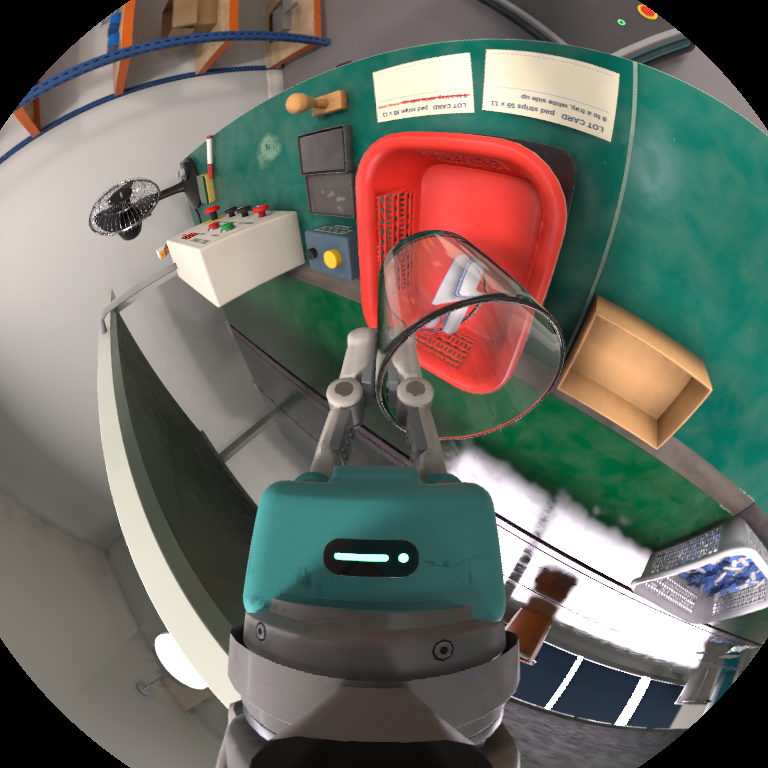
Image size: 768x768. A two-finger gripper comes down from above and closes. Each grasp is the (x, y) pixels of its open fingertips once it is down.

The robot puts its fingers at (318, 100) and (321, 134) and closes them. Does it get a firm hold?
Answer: No

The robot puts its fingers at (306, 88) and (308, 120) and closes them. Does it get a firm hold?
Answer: Yes

